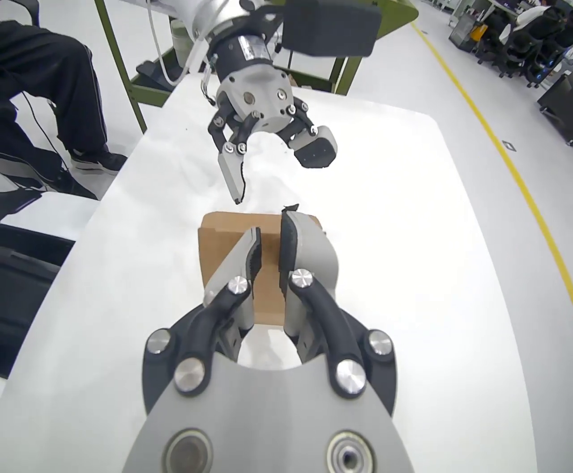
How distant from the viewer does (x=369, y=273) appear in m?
0.287

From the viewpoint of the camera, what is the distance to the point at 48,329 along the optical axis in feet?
0.714

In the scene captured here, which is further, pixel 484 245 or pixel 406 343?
pixel 484 245

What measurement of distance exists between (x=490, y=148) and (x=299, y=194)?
2.274m

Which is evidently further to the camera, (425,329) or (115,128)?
(115,128)

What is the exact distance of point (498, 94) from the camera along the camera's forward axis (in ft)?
7.534

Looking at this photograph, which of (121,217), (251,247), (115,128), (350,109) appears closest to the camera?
(251,247)

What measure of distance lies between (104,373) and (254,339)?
15.1 centimetres

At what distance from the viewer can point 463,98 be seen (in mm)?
2043

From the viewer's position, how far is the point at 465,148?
160.4 centimetres

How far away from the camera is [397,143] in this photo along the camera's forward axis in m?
0.427

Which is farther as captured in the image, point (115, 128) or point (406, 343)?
point (115, 128)

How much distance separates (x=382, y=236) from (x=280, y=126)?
0.699ft

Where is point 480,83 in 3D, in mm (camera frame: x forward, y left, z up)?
(2354, -2446, 1751)

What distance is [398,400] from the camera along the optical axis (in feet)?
0.724

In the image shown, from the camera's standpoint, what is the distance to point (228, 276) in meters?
0.094

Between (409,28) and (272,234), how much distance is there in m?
4.587

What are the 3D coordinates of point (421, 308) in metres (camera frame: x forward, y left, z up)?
(0.272, -0.186, -0.103)

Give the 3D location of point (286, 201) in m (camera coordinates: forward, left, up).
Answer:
(0.330, -0.013, 0.041)

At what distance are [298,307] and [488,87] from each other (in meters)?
3.807

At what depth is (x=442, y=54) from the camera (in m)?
2.618

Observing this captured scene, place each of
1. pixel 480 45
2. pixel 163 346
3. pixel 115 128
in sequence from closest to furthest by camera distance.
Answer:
1. pixel 163 346
2. pixel 115 128
3. pixel 480 45

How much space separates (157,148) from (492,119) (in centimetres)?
293.9
